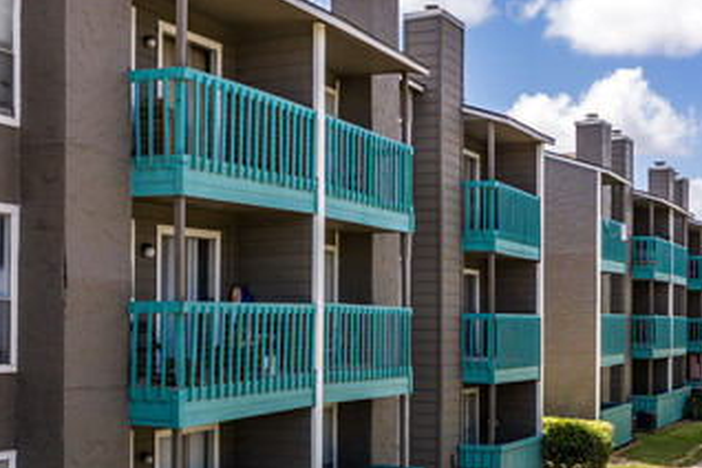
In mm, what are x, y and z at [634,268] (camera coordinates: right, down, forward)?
(11155, 1377, 37030)

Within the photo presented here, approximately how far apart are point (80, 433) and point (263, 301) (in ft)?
18.5

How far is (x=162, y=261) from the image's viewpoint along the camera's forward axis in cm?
1490

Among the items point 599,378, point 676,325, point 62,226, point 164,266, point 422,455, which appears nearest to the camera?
point 62,226

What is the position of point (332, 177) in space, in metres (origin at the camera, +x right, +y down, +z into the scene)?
(-0.33, -0.96, 16.44)

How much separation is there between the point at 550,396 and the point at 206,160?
67.8 feet

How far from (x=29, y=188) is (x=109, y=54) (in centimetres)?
210

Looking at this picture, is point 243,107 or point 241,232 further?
point 241,232

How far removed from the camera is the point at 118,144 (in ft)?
41.7

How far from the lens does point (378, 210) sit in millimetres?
17782

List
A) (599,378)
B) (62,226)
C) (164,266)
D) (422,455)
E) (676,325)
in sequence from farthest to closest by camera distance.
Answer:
1. (676,325)
2. (599,378)
3. (422,455)
4. (164,266)
5. (62,226)

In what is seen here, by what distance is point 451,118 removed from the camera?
73.5 feet

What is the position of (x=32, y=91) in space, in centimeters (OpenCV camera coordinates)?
(-408, -181, 1215)

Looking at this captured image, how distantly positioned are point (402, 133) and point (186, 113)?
881cm

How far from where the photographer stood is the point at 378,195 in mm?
17965

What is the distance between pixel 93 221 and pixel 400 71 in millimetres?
8824

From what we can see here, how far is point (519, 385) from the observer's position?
83.2 ft

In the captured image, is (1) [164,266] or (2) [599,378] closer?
(1) [164,266]

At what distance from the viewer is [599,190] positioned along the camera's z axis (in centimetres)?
3165

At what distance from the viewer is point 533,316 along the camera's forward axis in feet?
81.2

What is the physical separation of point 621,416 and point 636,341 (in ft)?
16.2

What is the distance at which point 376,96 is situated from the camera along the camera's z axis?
19780 millimetres

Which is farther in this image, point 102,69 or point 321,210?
point 321,210
